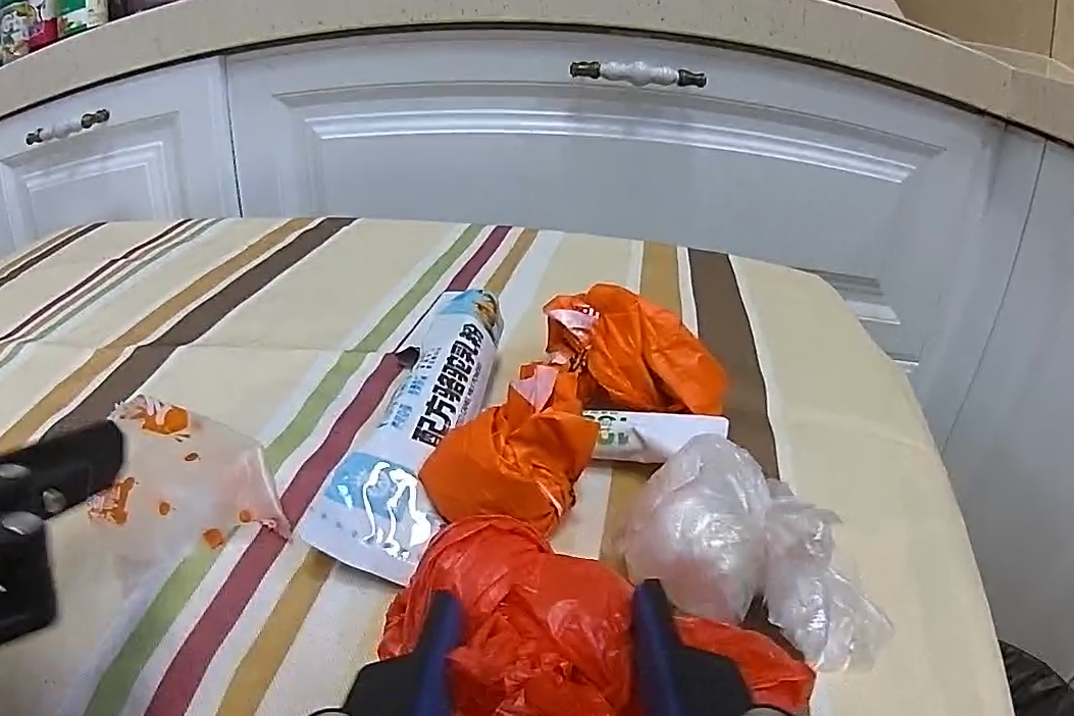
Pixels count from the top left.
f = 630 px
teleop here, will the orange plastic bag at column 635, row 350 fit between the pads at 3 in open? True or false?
True
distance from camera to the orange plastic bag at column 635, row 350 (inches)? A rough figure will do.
9 in
